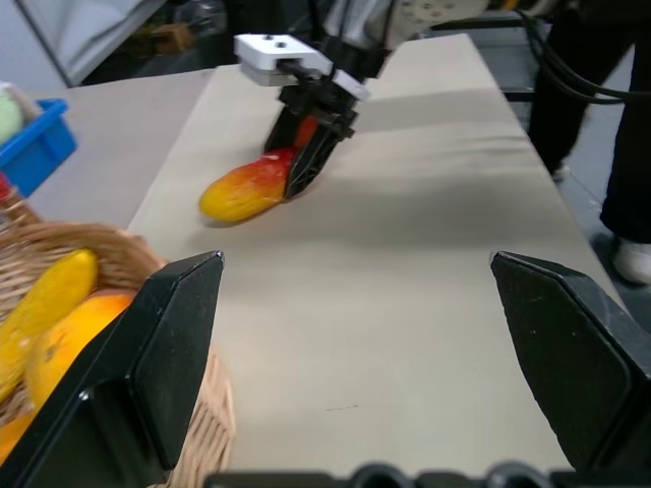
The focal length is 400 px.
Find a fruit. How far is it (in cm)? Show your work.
Pixel: (251, 188)
Endpoints: (203, 213), (287, 170)
Size in the image = sqrt((287 - 203)^2 + (213 - 170)^2) = 94 px
Real size ≈ 8.3 cm
Depth = focal length * real size / size in the image = 400 * 8.3 / 94 = 35.3 cm
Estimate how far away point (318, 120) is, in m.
0.33
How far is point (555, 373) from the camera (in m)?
0.07
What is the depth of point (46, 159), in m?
0.48
